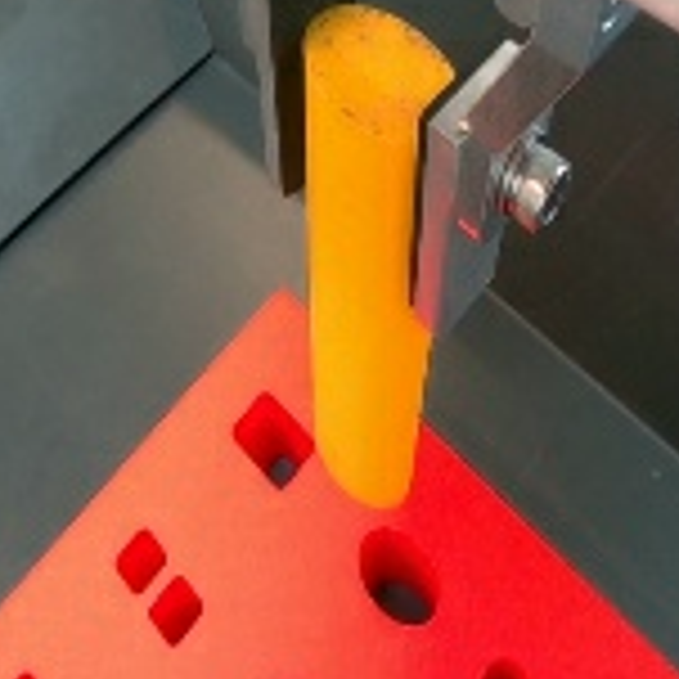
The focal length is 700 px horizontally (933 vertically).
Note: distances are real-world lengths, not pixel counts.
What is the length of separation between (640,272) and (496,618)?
13.9cm

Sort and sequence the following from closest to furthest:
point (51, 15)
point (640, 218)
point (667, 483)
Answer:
point (640, 218)
point (667, 483)
point (51, 15)

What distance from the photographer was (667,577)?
0.326m

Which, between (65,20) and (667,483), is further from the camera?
(65,20)

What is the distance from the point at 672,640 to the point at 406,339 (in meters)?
0.225

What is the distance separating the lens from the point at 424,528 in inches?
11.66

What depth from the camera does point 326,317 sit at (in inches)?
6.53

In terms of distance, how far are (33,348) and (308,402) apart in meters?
0.193

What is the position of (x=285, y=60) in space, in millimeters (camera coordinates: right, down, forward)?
(-11, -42, 140)

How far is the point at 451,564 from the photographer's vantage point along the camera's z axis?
0.288 meters

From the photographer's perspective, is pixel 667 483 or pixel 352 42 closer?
pixel 352 42

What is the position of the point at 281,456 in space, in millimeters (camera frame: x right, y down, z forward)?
(-30, 45, 360)

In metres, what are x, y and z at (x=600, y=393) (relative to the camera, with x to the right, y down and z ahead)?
(0.138, 0.022, 0.370)

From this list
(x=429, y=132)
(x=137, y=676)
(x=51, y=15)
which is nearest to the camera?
(x=429, y=132)

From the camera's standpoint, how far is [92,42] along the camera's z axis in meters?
0.479

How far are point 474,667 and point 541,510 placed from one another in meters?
0.095

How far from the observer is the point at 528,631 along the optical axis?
0.899ft

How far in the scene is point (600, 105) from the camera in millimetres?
303

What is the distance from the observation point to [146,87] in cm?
49.4

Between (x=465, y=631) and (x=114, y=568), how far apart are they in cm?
15.0

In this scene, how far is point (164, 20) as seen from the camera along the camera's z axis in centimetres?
50.0

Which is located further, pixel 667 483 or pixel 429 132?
pixel 667 483

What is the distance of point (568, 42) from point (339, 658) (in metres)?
0.217
